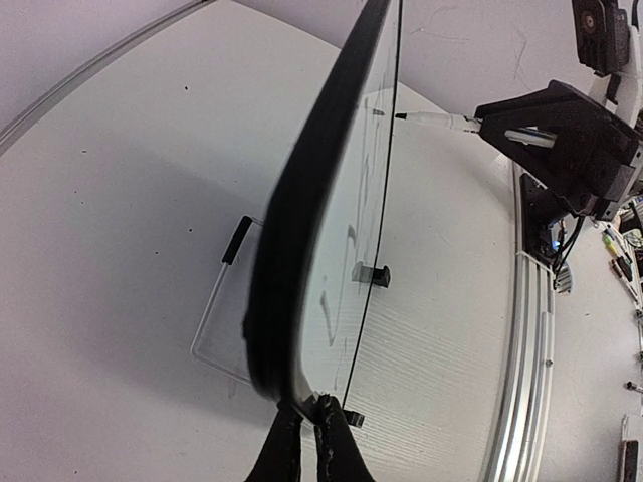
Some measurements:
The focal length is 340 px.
the spot at pixel x=94, y=178 camera distance: 32.5 centimeters
the spot at pixel x=336, y=414 depth: 8.0 centimeters
the spot at pixel x=462, y=76 to the spot at pixel x=336, y=414 straight line: 67.6 centimeters
the spot at pixel x=408, y=202 distance from viewpoint: 45.9 centimeters
real distance the spot at pixel x=94, y=178 to the spot at pixel x=408, y=202: 39.8 centimeters
the spot at pixel x=120, y=123 depth: 36.7 centimeters
real distance the spot at pixel x=511, y=468 to the spot at pixel x=405, y=421: 18.0 centimeters
